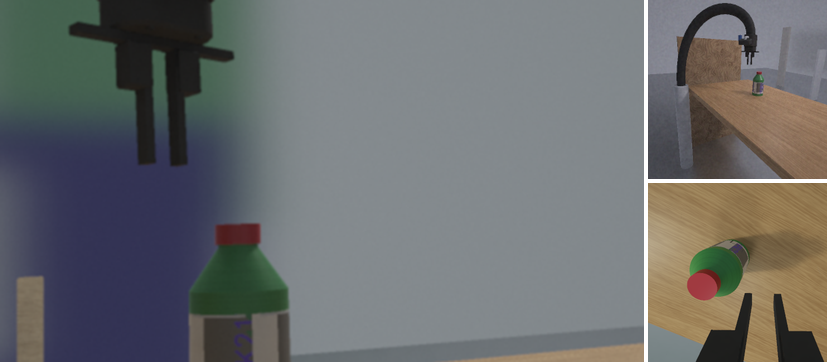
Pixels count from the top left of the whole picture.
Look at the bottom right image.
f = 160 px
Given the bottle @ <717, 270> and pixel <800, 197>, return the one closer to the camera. The bottle @ <717, 270>
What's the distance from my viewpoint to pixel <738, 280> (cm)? Approximately 20.0cm
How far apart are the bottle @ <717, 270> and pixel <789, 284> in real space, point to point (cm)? Approximately 16.7cm
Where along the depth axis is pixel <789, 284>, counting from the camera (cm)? Approximately 29.1cm
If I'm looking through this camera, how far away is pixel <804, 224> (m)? Approximately 0.253m
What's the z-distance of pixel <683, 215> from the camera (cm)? Approximately 29.0cm
